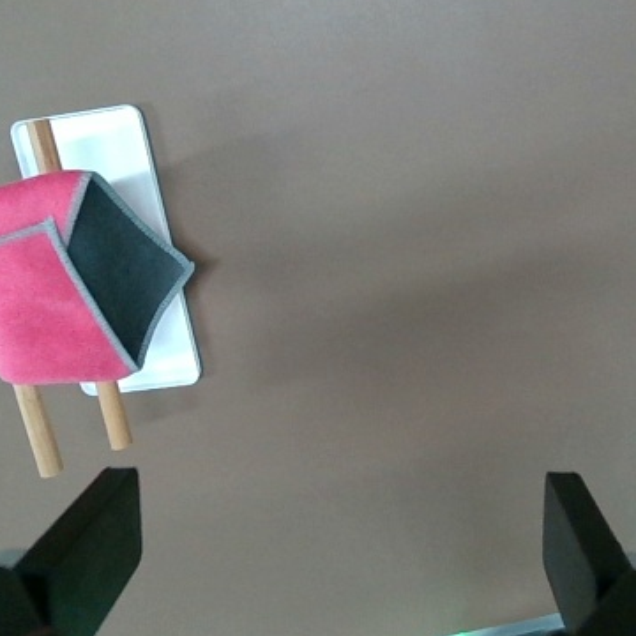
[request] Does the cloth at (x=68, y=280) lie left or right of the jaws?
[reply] left
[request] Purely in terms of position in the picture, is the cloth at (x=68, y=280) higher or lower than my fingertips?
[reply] higher
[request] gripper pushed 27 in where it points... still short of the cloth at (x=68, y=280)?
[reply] no
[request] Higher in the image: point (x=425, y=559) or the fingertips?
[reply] the fingertips
